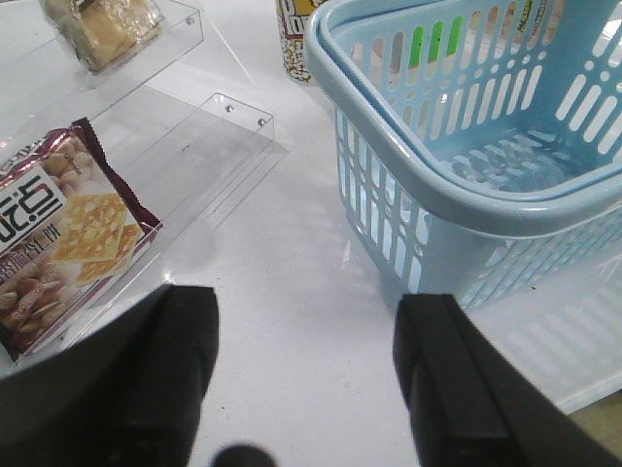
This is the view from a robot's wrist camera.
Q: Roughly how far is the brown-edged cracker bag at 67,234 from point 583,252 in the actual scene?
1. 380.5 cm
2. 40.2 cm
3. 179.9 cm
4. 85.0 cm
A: 2. 40.2 cm
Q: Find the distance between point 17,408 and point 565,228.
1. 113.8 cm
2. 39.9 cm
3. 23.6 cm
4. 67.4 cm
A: 3. 23.6 cm
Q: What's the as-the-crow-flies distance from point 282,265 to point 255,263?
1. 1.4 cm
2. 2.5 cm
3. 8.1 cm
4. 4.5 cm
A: 2. 2.5 cm
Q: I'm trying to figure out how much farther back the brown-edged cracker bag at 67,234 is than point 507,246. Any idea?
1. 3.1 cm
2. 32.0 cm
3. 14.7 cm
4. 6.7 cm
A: 4. 6.7 cm
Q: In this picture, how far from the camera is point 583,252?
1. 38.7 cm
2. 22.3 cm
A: 1. 38.7 cm
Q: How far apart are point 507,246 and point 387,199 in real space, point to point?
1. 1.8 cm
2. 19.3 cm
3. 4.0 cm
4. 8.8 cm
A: 4. 8.8 cm
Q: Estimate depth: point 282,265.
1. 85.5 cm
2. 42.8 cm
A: 2. 42.8 cm
